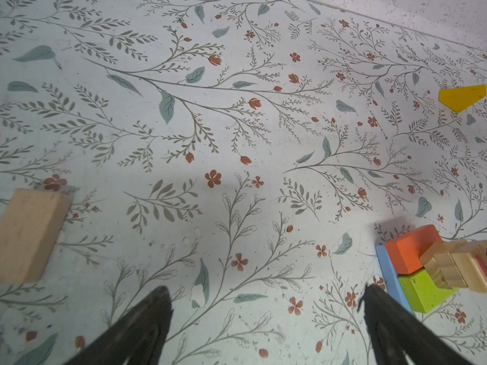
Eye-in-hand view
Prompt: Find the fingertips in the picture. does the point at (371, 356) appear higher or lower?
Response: The point at (371, 356) is lower in the picture.

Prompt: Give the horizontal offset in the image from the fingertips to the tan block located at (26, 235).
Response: My estimate is 16.9 cm left.

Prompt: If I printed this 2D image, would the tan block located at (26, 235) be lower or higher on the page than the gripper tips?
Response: The tan block located at (26, 235) is higher in the 2D image.

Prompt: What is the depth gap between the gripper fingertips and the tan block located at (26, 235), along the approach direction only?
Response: About 5.3 cm.

